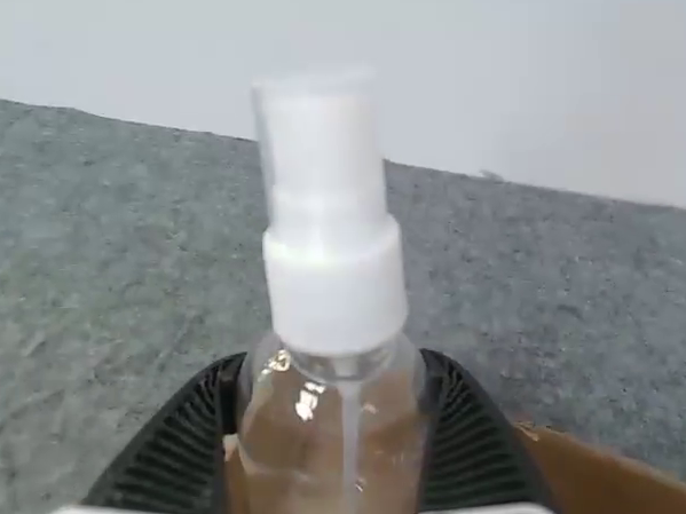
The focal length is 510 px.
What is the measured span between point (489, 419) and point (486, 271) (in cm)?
19.1

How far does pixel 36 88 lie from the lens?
1.258 feet

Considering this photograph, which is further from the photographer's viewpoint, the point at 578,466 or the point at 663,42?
the point at 663,42

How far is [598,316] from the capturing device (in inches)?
10.30

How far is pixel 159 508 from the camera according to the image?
7.7cm

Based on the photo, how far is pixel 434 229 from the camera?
30.5 centimetres

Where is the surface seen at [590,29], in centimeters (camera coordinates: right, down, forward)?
(12.5, -11.5, 26.0)

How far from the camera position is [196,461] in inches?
3.42

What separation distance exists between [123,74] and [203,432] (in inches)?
12.94

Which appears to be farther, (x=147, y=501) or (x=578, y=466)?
(x=578, y=466)

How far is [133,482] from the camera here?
81 millimetres

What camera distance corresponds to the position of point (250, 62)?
325 mm

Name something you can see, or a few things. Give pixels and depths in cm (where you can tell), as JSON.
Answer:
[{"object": "capped bottle", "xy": [322, 443], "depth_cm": 10.7}, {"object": "white sprayer", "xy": [328, 260]}]

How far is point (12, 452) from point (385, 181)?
0.786 feet

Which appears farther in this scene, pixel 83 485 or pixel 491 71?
pixel 491 71

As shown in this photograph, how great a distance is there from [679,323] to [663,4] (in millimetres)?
156

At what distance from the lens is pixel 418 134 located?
1.085ft

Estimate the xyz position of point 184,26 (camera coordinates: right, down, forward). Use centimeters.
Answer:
(-9.6, -14.0, 32.0)
